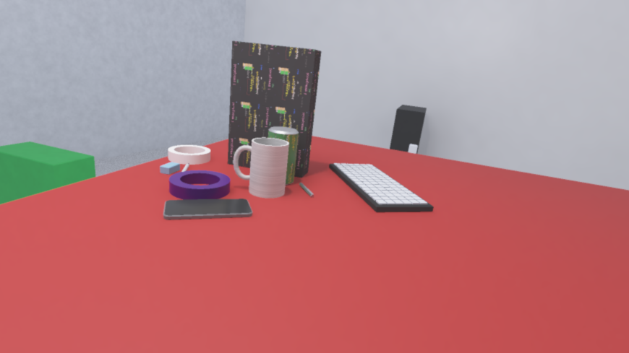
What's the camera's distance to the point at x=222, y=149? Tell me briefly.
The camera is 1035mm from the point at x=222, y=149.

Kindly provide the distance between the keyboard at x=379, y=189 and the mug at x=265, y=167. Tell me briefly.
Around 264mm, point to point.

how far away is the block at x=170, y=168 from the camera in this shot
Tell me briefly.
Roughly 777mm from the viewpoint.

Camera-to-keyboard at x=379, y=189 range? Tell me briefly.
I'd say 790mm.

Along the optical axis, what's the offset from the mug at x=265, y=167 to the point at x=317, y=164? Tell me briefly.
Around 300mm deeper.

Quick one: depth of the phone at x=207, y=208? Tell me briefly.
Around 610mm.

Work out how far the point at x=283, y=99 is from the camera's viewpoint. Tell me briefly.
Estimated at 822mm.

